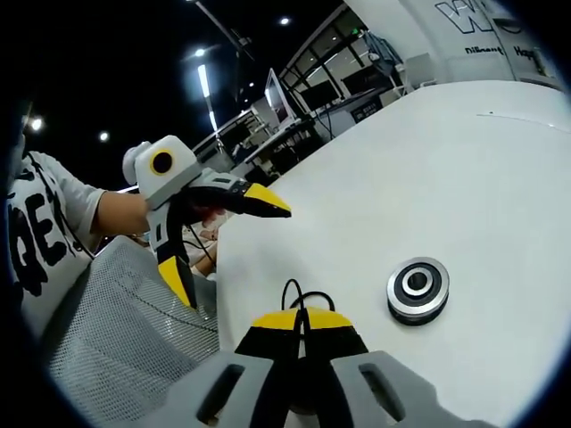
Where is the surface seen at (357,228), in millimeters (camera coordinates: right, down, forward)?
(69, 11, 195)

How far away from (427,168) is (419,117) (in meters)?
0.279

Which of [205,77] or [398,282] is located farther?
[205,77]

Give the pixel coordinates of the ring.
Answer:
(298, 297)

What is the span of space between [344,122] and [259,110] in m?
3.165

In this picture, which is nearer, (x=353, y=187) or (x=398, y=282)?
(x=398, y=282)

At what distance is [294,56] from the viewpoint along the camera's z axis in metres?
2.967

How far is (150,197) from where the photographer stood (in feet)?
0.529

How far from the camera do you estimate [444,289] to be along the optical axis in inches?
3.06

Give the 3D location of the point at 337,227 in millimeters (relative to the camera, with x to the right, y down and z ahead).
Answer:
(52, 10, 217)

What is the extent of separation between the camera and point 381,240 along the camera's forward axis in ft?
0.530

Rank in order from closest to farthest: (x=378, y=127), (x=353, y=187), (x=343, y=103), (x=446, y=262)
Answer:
(x=446, y=262) < (x=353, y=187) < (x=378, y=127) < (x=343, y=103)

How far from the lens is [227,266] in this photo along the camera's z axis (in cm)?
30.4

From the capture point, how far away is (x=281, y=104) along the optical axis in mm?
670

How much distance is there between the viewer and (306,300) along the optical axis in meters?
0.158

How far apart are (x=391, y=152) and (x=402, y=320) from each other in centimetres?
28.6

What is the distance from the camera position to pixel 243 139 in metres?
3.115

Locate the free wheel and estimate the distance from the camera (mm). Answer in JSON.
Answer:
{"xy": [417, 290], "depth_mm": 88}

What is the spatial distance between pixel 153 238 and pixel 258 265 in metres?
0.144
